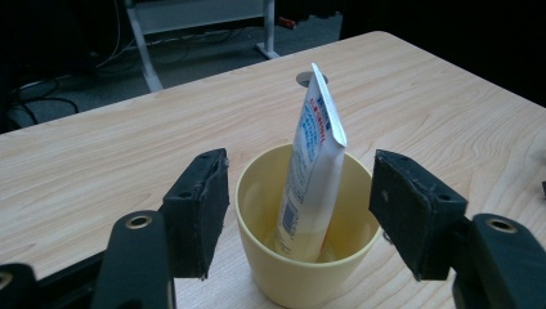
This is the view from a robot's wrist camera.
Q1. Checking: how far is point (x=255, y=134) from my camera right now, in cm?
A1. 34cm

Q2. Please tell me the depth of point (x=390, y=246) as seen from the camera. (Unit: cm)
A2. 25cm

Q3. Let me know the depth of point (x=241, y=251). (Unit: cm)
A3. 24cm

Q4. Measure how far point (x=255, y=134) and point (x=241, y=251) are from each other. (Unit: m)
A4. 0.15m

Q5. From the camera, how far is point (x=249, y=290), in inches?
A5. 9in

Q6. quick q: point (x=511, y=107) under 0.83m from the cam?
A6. Yes

